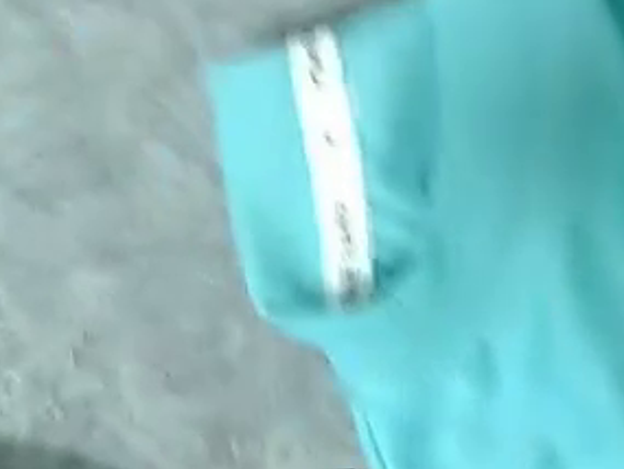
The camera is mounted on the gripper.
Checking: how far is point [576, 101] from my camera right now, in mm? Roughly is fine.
The depth of point [576, 101] is 219 mm.
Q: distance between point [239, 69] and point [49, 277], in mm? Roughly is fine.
The distance from point [239, 69] to point [49, 277] is 76 mm.
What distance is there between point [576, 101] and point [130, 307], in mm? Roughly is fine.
Point [130, 307] lies at a distance from point [576, 101] of about 123 mm.
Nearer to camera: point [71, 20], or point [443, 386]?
Of point [71, 20] and point [443, 386], nearest the camera position is point [443, 386].
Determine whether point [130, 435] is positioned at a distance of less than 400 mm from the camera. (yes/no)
Yes
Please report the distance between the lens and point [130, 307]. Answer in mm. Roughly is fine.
The picture puts point [130, 307] at a depth of 260 mm.
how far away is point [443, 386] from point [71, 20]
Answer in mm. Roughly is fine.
The distance from point [71, 20] to point [443, 386] is 136 mm.
